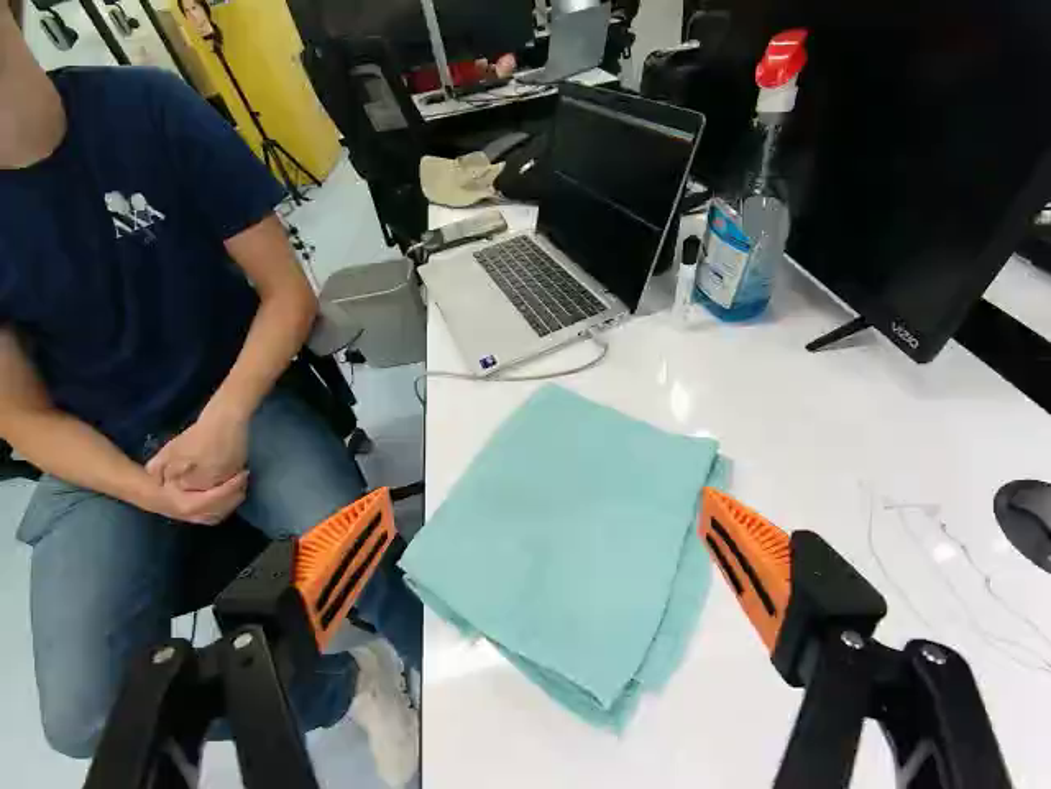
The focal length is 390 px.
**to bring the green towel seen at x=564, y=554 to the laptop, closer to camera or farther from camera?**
Farther

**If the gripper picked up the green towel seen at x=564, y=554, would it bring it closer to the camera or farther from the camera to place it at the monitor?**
Farther

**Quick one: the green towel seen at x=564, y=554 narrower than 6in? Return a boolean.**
False

